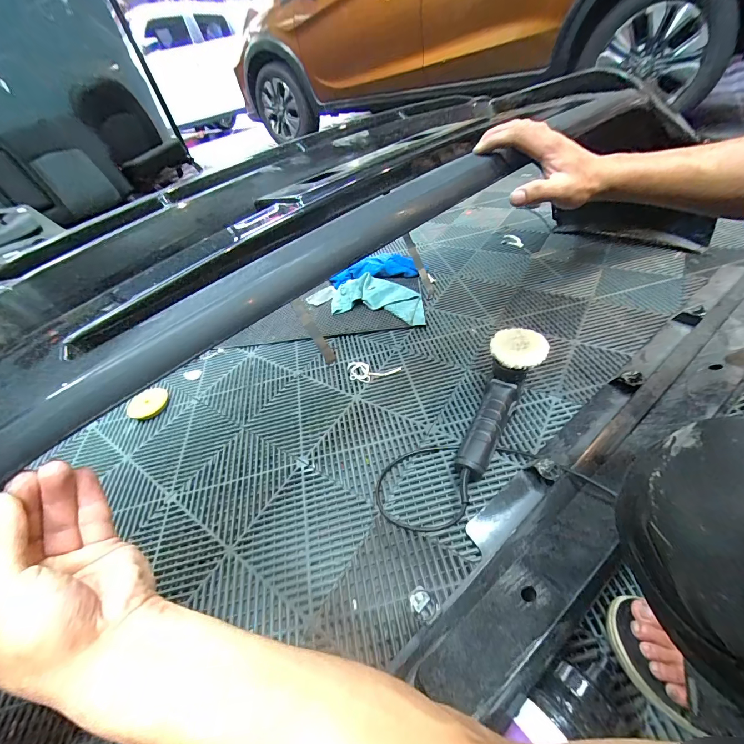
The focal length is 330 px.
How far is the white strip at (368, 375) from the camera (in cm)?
84.6
